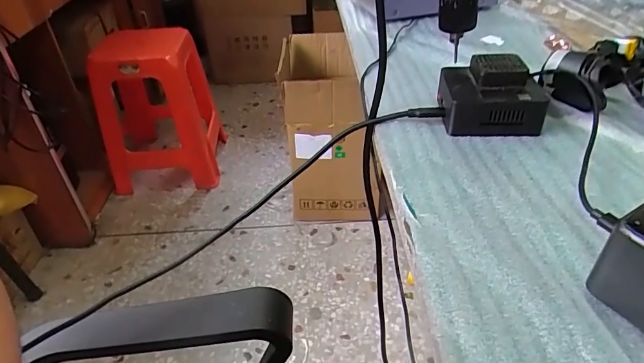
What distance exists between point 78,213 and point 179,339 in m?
1.09

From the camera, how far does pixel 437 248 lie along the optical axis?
260 millimetres

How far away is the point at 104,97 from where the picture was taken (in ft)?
5.08

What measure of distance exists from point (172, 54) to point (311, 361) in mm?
1128

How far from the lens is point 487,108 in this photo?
0.35 m

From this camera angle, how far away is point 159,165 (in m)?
1.62

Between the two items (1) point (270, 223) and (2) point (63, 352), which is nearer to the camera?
(2) point (63, 352)

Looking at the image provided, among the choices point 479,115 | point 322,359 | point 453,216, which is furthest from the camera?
point 322,359

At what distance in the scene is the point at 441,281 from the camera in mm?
239

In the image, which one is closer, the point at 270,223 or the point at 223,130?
the point at 270,223

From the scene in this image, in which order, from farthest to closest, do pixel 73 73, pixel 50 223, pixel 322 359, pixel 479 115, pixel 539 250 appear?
1. pixel 73 73
2. pixel 50 223
3. pixel 322 359
4. pixel 479 115
5. pixel 539 250

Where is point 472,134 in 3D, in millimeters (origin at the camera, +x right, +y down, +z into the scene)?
(124, -39, 357)

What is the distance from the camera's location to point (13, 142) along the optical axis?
1085 millimetres

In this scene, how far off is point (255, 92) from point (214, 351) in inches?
63.77

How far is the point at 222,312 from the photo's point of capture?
42.3 centimetres

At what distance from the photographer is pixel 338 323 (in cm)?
109.7

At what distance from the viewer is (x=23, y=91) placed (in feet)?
3.43

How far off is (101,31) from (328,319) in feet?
4.73

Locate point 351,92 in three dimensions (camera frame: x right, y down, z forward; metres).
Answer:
(0.073, -0.220, 1.069)

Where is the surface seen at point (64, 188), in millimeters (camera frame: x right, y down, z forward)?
(-727, 19, 1218)

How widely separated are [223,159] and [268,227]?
52.2cm

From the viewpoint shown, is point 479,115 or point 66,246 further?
point 66,246

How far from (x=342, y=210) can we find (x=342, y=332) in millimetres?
409
